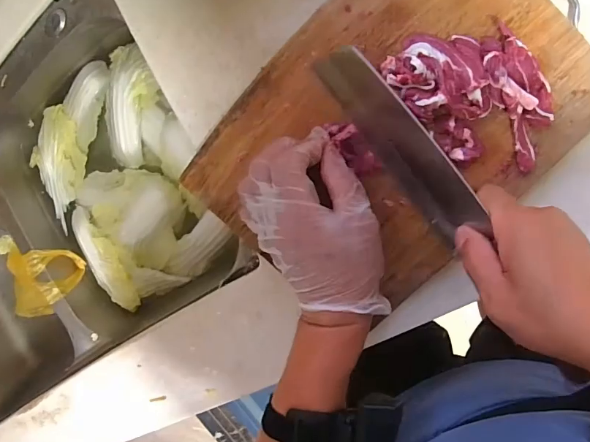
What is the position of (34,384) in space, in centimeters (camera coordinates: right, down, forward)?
(-52.4, 28.4, 73.7)

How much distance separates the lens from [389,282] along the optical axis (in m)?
0.374

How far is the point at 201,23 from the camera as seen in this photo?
0.366 meters

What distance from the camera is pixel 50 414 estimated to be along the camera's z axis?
0.558m

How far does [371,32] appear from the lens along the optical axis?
320mm

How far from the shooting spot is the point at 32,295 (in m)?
0.614

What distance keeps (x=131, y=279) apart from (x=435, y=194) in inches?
15.50

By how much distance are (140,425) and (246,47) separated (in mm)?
450

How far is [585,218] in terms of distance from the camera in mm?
327

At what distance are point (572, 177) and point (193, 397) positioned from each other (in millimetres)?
443

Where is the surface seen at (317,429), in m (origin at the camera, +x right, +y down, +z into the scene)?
(0.014, 0.148, 0.297)

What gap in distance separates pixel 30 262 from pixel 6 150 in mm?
156

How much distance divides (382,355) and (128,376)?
1.160 feet

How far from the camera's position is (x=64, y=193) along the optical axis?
0.547 meters

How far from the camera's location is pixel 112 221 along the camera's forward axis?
530 millimetres

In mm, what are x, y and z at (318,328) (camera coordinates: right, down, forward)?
(17, 78, 321)

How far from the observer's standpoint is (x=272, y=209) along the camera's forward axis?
1.021ft
